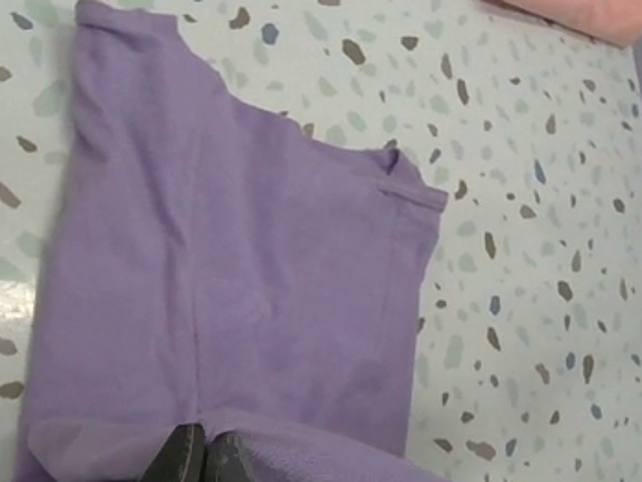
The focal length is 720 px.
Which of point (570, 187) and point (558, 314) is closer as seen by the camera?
point (558, 314)

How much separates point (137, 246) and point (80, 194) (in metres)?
0.038

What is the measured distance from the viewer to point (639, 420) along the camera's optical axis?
2.122ft

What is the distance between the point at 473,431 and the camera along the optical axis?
1.639ft

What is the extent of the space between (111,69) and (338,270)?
0.173m

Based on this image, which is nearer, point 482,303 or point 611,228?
point 482,303

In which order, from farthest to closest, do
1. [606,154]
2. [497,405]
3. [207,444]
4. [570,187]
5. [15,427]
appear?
[606,154] > [570,187] > [497,405] > [15,427] > [207,444]

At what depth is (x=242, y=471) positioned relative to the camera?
11.2 cm

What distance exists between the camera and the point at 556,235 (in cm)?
62.1

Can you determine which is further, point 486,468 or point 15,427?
point 486,468

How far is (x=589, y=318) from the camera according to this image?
62.7 centimetres

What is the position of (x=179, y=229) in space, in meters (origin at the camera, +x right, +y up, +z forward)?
(-0.074, 0.005, 0.376)

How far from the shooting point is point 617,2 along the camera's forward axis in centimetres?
70.4

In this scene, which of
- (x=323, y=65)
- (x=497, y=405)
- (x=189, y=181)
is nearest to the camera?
(x=189, y=181)

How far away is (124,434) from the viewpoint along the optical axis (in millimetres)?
310

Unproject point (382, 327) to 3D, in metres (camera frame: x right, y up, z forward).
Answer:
(0.039, -0.056, 0.462)

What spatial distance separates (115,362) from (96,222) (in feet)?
0.229

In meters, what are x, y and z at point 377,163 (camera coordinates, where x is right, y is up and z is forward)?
(0.035, 0.049, 0.480)

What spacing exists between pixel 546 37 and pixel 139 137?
439mm

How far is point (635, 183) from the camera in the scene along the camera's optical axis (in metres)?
0.729

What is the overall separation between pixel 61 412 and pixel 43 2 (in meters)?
0.204

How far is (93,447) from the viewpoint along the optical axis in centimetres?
29.3

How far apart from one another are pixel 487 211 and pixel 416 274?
11.8cm
